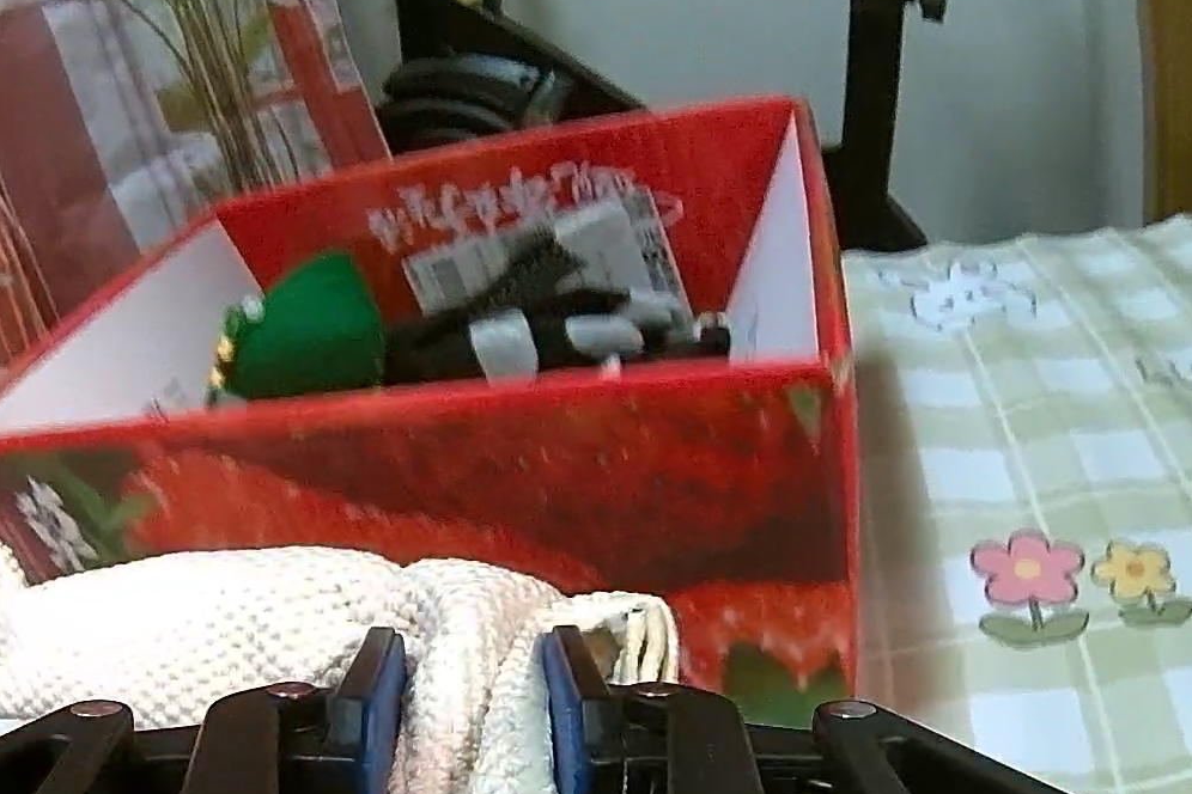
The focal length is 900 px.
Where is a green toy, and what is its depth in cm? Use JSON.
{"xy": [318, 329], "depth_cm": 32.5}
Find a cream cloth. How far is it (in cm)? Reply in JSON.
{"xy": [229, 622], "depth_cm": 15.6}
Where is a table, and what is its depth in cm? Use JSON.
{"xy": [1174, 562], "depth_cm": 23.4}
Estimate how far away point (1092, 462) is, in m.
0.29
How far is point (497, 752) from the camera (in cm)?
11.9
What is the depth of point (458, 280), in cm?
43.5
